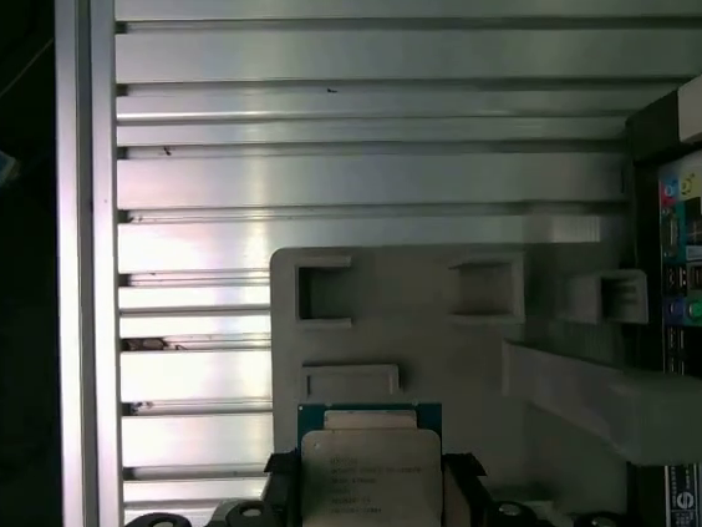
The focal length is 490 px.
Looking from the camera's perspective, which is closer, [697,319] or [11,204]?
[697,319]

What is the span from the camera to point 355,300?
11.79 inches

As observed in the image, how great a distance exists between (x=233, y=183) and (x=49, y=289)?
0.98 m

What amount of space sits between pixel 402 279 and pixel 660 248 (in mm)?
155

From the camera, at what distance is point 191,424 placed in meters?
0.30

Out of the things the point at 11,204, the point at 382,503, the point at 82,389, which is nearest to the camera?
the point at 382,503

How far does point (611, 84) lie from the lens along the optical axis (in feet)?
1.05

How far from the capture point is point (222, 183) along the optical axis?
30.7 cm

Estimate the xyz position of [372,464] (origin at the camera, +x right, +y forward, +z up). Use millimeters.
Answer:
(6, 141, -58)

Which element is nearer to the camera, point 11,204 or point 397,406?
point 397,406

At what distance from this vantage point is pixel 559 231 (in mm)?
313

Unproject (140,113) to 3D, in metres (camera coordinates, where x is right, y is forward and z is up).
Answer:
(-0.132, 0.307, 0.093)

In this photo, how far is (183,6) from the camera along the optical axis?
31.1 cm

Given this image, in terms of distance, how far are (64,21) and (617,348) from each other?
0.40 m

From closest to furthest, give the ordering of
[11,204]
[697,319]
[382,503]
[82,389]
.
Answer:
[382,503], [697,319], [82,389], [11,204]

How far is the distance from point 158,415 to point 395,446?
0.683 feet

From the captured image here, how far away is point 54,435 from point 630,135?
1216 mm

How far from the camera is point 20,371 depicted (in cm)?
106.4

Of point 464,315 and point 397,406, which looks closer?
point 397,406

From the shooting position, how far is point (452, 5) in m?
0.32

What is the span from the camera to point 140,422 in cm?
29.6

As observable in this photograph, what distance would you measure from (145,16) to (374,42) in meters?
0.14

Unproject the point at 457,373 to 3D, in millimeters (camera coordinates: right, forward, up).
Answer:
(65, 300, -67)
